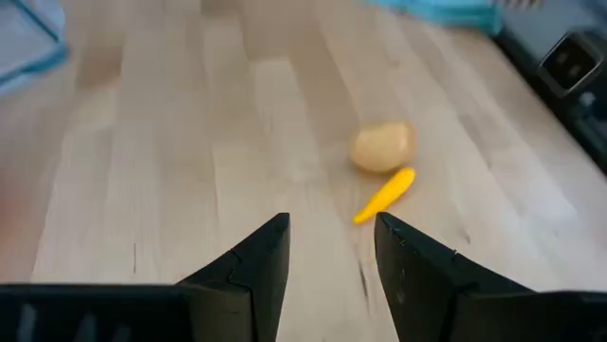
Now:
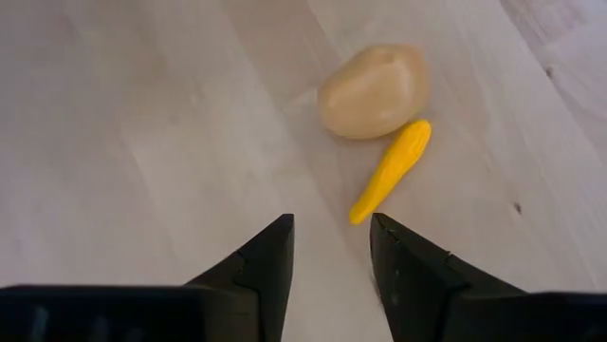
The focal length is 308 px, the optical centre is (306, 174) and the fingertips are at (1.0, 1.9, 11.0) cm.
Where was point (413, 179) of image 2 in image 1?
[400, 204]
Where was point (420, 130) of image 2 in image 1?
[408, 172]
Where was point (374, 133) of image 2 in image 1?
[379, 165]
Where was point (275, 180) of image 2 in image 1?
[306, 187]
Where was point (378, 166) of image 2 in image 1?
[379, 190]
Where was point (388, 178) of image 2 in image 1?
[384, 197]
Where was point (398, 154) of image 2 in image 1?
[393, 183]
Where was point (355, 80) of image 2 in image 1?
[375, 129]
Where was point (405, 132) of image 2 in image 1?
[398, 172]
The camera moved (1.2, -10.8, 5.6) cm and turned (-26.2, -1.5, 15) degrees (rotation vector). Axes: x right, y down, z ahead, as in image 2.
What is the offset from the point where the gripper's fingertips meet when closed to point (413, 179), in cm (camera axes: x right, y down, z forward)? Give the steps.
Same point in image 1: (400, 204)
Lens distortion: small
With the camera's turn undone = (400, 204) rotated by (26.2, 1.5, -15) degrees = (402, 29)
Parallax in y = 29 - 179 = -150 px
Pixels from centre = 29 - 174 = -145 px
Depth = (focal length * move down - pixels from centre * move ahead) / parallax = (308 * (-10.8) - (-145) * 5.6) / (-150) = (-3326.4 - (-812)) / (-150) = -2514.4 / (-150) = 16.8 cm
Right of the camera = (x - centre x) * depth / focal length = (413 - 306) * 16.8 / 308 = 5.8 cm
Down from the camera = (y - centre y) * depth / focal length = (179 - 174) * 16.8 / 308 = 0.3 cm
From the fingertips = (right, down, depth) - fingertips = (5.8, 0.3, 16.8) - (1.0, 1.9, 11.0) = (4.8, -1.6, 5.8) cm
If I closed now, would that point be between the fingertips? no
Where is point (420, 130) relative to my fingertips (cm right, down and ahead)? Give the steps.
Same point in image 1: (408, 172)
Lens distortion: small
With the camera's turn undone = (408, 172) rotated by (26.2, 1.5, -15) degrees = (407, -13)
Parallax in y = -13 - 130 = -143 px
Pixels from centre = -13 - 174 = -187 px
Depth = (focal length * move down - pixels from centre * move ahead) / parallax = (308 * (-10.8) - (-187) * 5.6) / (-143) = (-3326.4 - (-1047.2)) / (-143) = -2279.2 / (-143) = 15.9 cm
Right of the camera = (x - centre x) * depth / focal length = (420 - 306) * 15.9 / 308 = 5.9 cm
Down from the camera = (y - centre y) * depth / focal length = (130 - 174) * 15.9 / 308 = -2.3 cm
From the fingertips = (right, down, depth) - fingertips = (5.9, -2.3, 15.9) - (1.0, 1.9, 11.0) = (4.9, -4.2, 4.9) cm
If I closed now, would that point be between the fingertips? no
